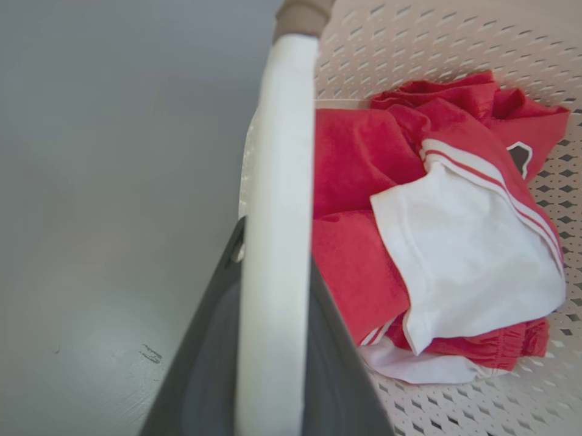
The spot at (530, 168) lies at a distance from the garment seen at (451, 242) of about 110 millimetres.
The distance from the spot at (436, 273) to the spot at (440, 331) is 48 millimetres.
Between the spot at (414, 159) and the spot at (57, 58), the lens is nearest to the spot at (414, 159).
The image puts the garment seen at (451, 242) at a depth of 194 millimetres.
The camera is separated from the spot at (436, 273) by 193 millimetres.
